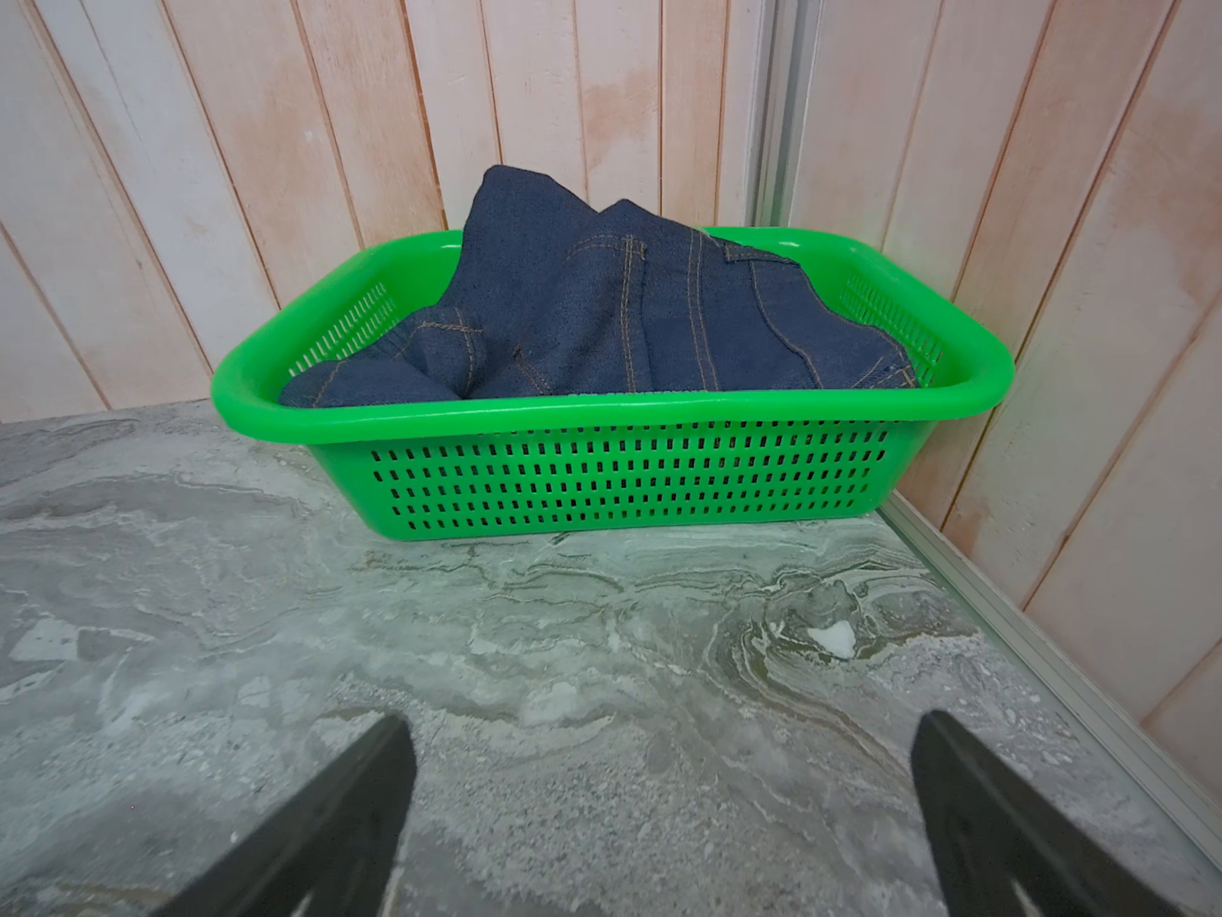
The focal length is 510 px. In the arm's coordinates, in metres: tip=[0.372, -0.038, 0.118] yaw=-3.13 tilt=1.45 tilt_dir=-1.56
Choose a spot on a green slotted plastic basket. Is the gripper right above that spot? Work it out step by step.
Green slotted plastic basket: pixel (451, 469)
Spot straight below the gripper: below the image
Gap right in the image ≈ -0.090 m
Gap up in the image ≈ 0.140 m
Image right, in the arm's axes = (cos(yaw), sin(yaw)) = (cos(-3.13), sin(-3.13)) = (-1.000, -0.012)
Image up, in the arm's axes = (-sin(yaw), cos(yaw)) = (0.012, -1.000)
Move = gap right · image right + gap up · image up = -0.090 · (-1.000, -0.012) + 0.140 · (0.012, -1.000) = (0.092, -0.139) m
New position = tip + move = (0.372, -0.038) + (0.092, -0.139) = (0.464, -0.177) m
Distance to move = √(0.092² + (-0.139)²) = 0.167 m
Lined up (within 0.02 m)? 0.167 ≥ 0.02, so no
